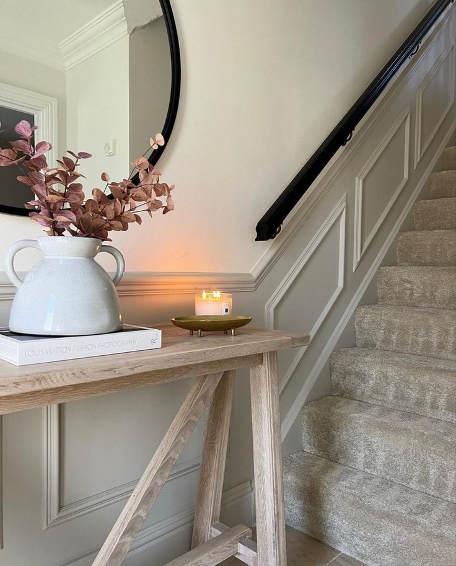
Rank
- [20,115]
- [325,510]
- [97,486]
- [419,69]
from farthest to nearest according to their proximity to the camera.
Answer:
[419,69], [325,510], [97,486], [20,115]

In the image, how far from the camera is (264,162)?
1690 mm

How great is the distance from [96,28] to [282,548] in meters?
1.40

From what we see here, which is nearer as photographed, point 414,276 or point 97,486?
point 97,486

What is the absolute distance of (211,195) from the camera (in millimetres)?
1507

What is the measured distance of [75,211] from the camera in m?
0.90

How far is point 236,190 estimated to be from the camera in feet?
5.21

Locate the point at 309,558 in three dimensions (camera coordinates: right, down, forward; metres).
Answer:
(0.26, 0.88, 1.48)

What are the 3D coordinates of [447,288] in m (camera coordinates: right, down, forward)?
(1.01, 0.03, 2.12)

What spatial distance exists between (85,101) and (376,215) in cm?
169

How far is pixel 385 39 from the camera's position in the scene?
2.36m

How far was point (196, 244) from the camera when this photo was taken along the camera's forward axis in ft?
4.82

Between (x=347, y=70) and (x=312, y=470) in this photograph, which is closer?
(x=312, y=470)

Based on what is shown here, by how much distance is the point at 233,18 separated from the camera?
5.10 ft

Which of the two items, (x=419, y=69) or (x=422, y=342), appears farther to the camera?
(x=419, y=69)

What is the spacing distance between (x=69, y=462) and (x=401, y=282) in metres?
1.76

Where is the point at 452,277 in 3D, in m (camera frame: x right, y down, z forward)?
(1.04, -0.03, 2.13)

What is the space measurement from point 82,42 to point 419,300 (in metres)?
1.82

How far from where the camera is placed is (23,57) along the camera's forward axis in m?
1.07

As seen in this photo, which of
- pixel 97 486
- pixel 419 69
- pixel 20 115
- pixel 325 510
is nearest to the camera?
pixel 20 115

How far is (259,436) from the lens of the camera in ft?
3.89

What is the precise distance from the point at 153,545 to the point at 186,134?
124 cm

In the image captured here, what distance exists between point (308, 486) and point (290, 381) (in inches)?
15.6
